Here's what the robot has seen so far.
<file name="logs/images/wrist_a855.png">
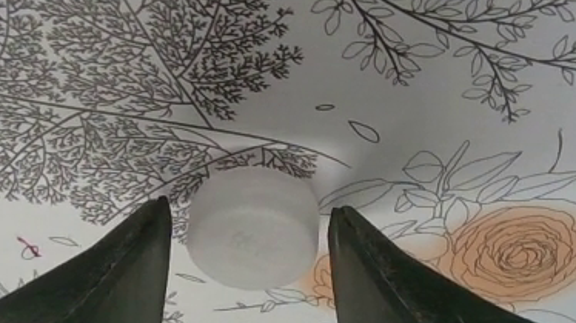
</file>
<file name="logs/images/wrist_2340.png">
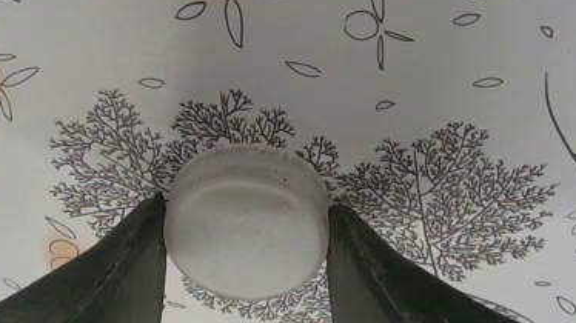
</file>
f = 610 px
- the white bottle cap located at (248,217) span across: 3.6 cm
